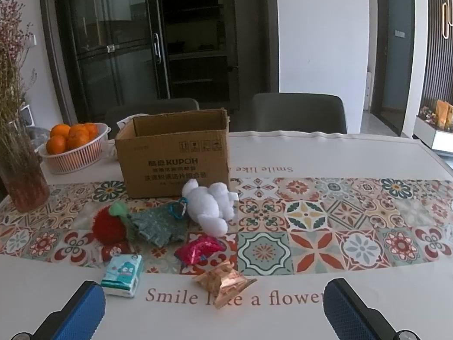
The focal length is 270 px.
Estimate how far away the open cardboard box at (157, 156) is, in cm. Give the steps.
True size ≈ 23.1 cm
Endpoints: (118, 161), (228, 148)
Size in the image = √((228 - 118)² + (161 - 148)²) = 111 px
Depth = focal length · true size / size in the image = 270 · 23.1 / 111 = 56.2 cm
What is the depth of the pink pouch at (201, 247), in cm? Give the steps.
True size ≈ 7.3 cm
Endpoints: (179, 259), (217, 239)
Size in the image = √((217 - 179)² + (259 - 239)²) = 43 px
Depth = focal length · true size / size in the image = 270 · 7.3 / 43 = 45.8 cm
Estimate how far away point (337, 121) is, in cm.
87.9
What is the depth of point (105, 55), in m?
1.555
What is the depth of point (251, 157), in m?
0.720
